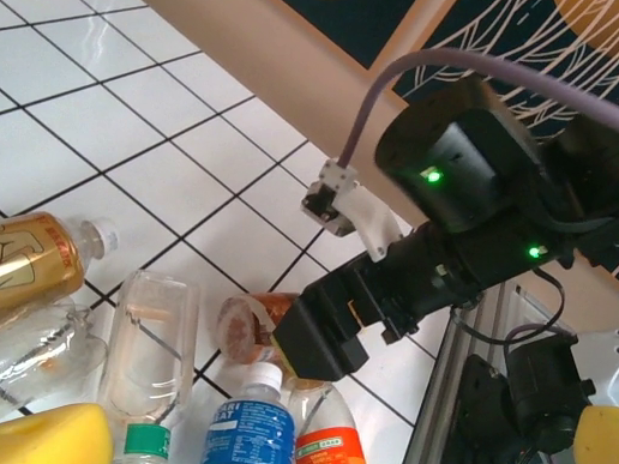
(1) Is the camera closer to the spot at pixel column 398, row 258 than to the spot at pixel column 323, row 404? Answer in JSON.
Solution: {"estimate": true}
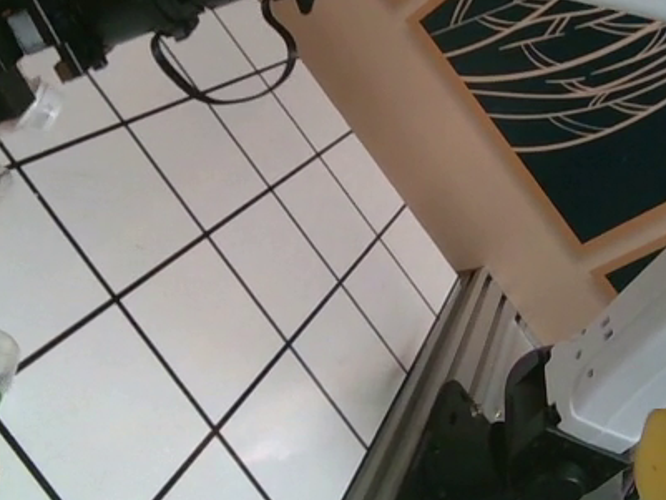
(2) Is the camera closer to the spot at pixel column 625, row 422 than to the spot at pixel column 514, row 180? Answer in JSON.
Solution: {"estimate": true}
